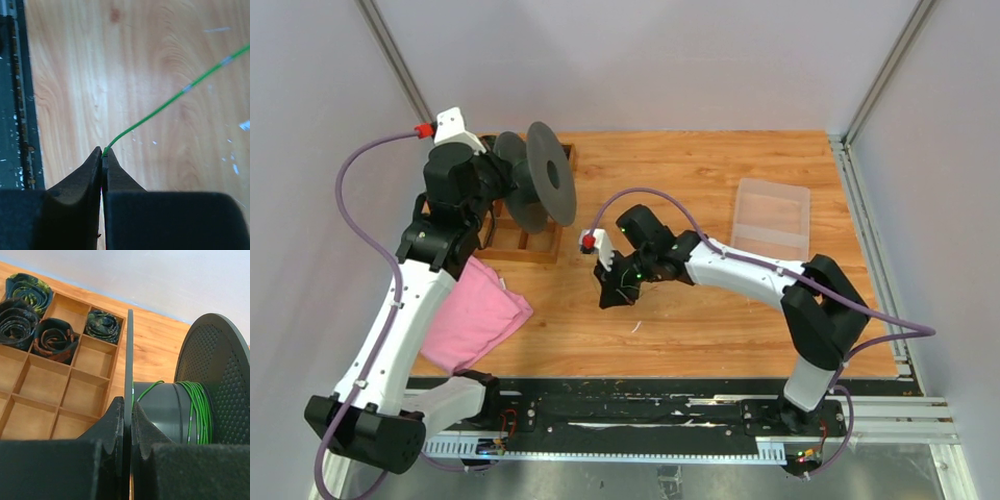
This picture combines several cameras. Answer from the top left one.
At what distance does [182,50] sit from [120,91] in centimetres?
7.4

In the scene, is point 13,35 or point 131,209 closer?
point 131,209

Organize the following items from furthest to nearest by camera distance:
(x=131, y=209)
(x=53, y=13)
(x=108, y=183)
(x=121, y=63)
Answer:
(x=53, y=13) → (x=121, y=63) → (x=108, y=183) → (x=131, y=209)

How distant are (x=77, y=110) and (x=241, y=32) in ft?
0.598

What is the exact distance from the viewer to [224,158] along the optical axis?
21.6cm

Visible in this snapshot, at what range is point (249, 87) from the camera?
21.0cm

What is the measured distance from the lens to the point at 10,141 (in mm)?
283

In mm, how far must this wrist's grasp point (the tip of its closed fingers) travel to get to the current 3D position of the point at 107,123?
100

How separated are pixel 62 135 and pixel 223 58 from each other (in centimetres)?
18.9

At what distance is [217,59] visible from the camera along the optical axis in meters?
0.216

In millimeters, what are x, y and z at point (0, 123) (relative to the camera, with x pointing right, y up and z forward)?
(-164, 2, 286)

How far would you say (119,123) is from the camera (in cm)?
24.3

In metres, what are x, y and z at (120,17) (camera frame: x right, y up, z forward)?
(-0.004, 0.116, 0.240)

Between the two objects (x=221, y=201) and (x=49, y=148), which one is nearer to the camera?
(x=221, y=201)

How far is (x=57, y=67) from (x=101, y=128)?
91 mm

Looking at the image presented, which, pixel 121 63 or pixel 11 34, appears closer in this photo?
pixel 121 63

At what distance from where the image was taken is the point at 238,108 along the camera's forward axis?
0.697 feet

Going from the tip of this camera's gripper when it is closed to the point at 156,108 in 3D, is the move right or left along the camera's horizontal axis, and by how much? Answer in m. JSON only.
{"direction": "right", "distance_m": 0.046}

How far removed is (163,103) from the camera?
0.756ft

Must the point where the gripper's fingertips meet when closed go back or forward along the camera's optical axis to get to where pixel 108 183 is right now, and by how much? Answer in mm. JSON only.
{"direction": "back", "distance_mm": 63}

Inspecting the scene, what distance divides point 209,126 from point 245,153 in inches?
1.56

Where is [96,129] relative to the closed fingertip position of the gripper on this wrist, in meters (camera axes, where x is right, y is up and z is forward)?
(-0.019, 0.014, 0.102)

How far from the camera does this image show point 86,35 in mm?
252

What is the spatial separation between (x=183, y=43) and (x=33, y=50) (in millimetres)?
178

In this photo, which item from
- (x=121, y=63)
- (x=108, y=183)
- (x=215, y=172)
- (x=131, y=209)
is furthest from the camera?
(x=121, y=63)

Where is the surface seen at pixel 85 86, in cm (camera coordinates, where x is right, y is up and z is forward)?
(-4.5, 4.4, 25.3)

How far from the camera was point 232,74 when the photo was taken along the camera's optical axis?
21.3 centimetres
